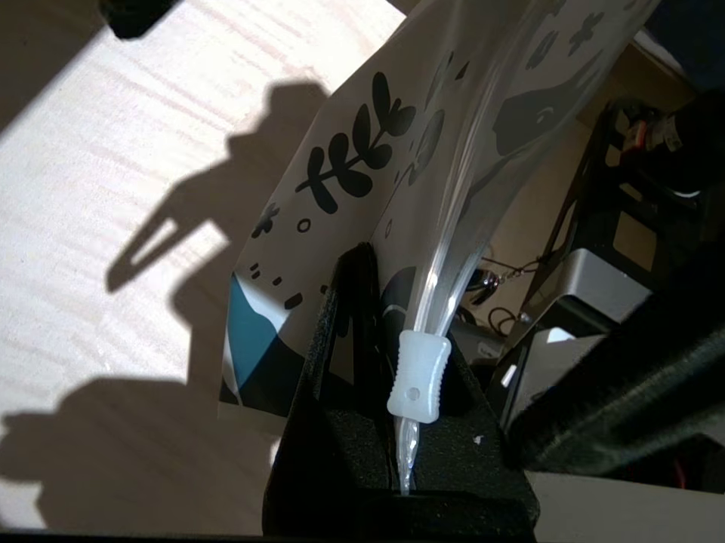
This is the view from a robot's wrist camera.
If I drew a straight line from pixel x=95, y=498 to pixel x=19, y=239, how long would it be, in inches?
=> 4.3 in
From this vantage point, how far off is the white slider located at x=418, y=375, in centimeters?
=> 7.8 cm
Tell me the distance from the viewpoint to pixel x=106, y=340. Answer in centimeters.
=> 20.1 cm
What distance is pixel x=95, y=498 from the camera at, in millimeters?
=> 185 mm
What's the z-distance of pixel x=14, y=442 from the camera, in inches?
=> 7.0 in
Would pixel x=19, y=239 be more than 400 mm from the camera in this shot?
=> no
